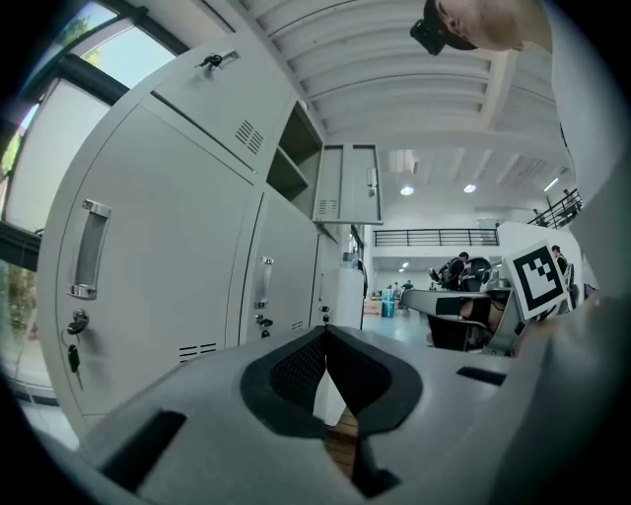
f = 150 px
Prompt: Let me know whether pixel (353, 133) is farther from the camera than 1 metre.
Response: Yes

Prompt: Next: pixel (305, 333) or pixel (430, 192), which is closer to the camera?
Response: Pixel (305, 333)

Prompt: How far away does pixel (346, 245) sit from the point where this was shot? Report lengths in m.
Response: 0.99 metres

